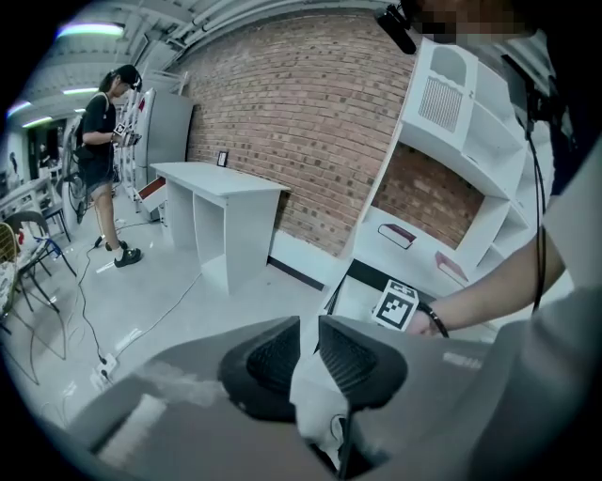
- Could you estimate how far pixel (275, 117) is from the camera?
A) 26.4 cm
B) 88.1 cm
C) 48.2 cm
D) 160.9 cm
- B
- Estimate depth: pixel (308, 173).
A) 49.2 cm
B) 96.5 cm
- B
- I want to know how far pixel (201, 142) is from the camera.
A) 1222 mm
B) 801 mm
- A
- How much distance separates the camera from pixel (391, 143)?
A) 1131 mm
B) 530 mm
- B
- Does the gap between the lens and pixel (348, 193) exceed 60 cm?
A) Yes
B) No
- A
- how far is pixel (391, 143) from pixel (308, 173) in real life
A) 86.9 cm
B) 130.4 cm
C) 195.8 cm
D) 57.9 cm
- D
